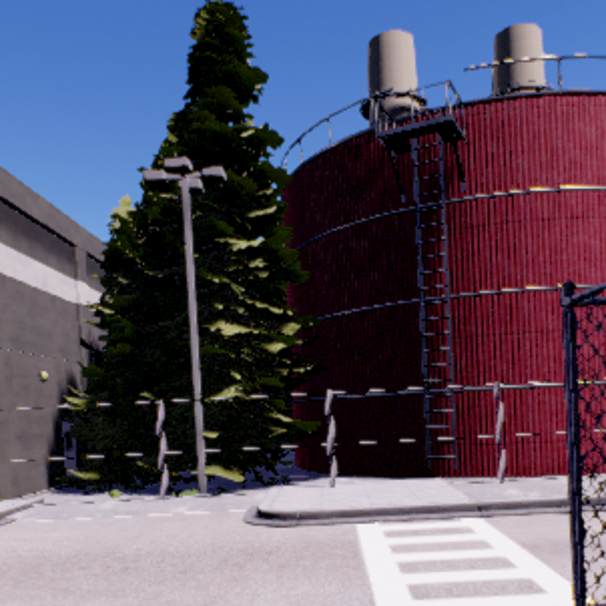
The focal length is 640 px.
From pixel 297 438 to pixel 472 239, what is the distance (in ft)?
31.9

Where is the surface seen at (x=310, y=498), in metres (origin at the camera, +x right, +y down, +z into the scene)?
(0.21, 5.32, 16.75)

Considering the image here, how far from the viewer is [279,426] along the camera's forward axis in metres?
22.5

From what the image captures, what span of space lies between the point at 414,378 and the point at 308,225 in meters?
8.00

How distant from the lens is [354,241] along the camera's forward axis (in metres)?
24.0

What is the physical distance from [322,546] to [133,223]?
55.3ft

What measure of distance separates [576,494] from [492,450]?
18.4m

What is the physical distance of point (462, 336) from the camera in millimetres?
21239

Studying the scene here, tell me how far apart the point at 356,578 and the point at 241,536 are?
452cm

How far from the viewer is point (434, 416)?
836 inches

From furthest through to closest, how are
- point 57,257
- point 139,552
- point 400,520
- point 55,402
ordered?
1. point 57,257
2. point 55,402
3. point 400,520
4. point 139,552

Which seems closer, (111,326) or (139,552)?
(139,552)

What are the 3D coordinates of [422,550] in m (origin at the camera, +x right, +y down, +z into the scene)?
(2.20, 4.53, 11.06)

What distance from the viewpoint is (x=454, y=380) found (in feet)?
69.3

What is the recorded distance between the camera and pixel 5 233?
75.5 feet

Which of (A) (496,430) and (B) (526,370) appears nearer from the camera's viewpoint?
(A) (496,430)

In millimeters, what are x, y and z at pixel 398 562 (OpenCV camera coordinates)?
(1638, 4424, 10281)

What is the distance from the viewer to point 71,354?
2740 centimetres

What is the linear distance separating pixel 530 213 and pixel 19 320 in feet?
58.0

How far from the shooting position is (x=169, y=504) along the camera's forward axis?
1828 cm

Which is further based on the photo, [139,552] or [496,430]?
[496,430]

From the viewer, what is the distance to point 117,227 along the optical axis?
2537 cm

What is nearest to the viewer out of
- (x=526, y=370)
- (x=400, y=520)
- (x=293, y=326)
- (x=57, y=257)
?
(x=400, y=520)
